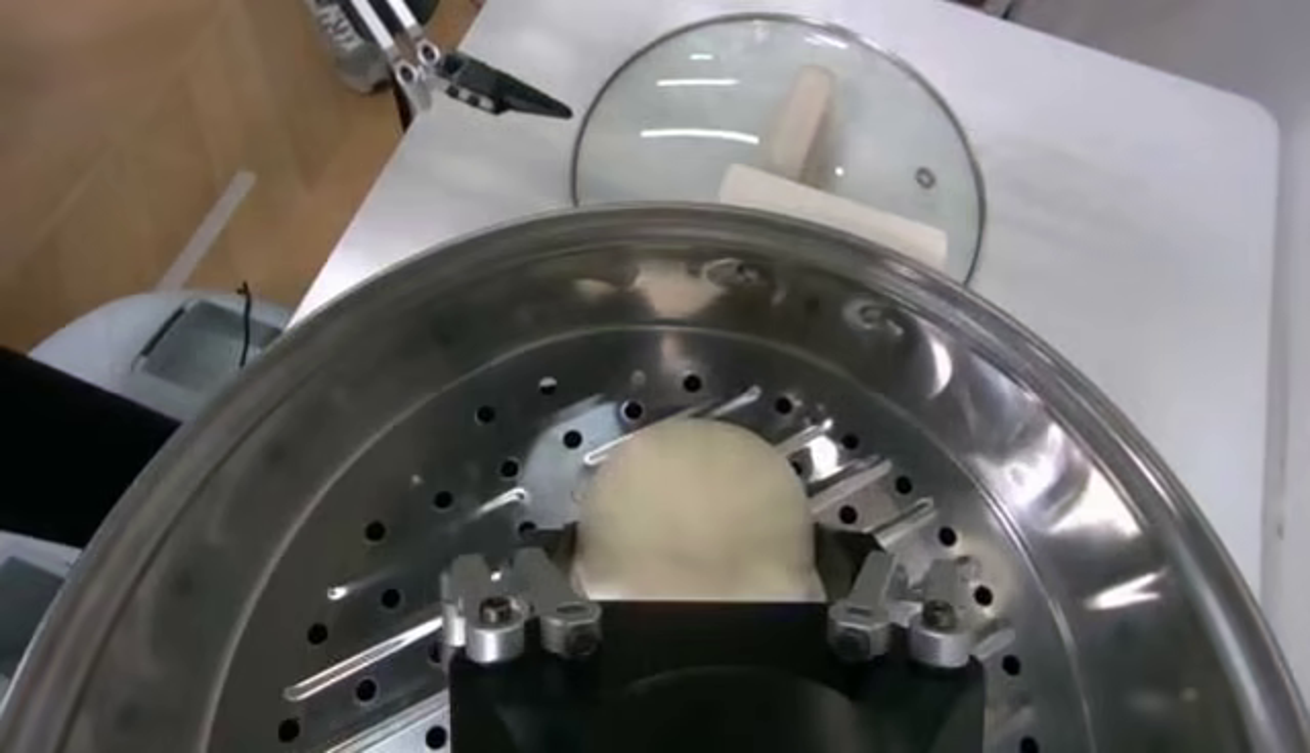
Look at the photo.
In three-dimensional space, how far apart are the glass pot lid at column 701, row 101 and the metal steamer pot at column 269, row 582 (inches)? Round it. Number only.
16
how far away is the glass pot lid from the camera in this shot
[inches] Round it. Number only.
19
